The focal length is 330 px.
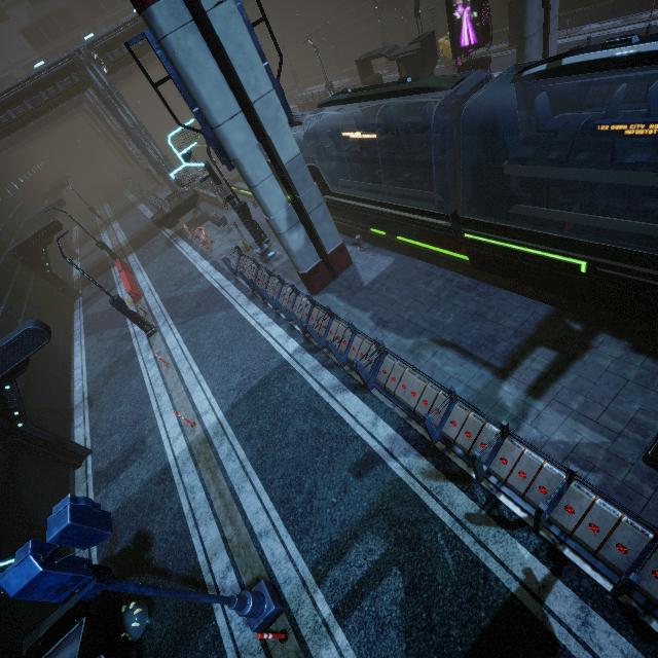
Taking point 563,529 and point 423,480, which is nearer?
point 563,529

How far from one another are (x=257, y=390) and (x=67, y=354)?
584 inches

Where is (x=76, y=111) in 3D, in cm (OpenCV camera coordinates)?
(-3656, -3150, 4766)

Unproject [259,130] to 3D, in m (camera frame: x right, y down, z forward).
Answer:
(-2.00, -5.74, 9.50)

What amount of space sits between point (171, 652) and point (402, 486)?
6.20m

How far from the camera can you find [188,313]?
16.8m

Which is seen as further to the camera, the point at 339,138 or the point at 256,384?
the point at 339,138

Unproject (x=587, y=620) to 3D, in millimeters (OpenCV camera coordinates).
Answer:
(4049, 4565, 5152)

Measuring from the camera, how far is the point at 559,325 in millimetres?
8445

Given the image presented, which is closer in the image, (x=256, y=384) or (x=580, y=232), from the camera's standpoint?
(x=580, y=232)

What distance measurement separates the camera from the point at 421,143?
10992 mm

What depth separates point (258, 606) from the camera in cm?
642

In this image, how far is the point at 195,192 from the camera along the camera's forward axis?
24406 mm

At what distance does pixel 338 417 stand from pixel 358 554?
129 inches

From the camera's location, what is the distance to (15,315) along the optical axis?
17031 millimetres

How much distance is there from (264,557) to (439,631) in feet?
13.0

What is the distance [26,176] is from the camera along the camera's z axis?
4666 cm

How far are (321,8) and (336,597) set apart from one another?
53449 millimetres

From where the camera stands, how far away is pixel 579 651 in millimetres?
4992

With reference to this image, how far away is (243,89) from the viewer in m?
8.92

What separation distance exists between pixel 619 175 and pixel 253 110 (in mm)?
8741

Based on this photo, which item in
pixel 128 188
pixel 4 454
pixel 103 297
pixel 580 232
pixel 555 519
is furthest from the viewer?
pixel 128 188

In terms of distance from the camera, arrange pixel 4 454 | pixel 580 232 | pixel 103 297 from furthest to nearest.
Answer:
pixel 103 297 > pixel 4 454 > pixel 580 232
